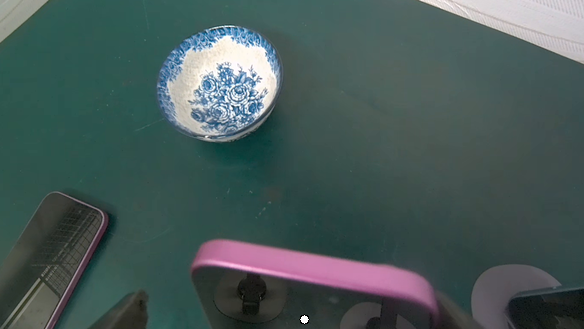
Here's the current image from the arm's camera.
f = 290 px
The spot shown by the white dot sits 9 mm from the gripper's fingertips.
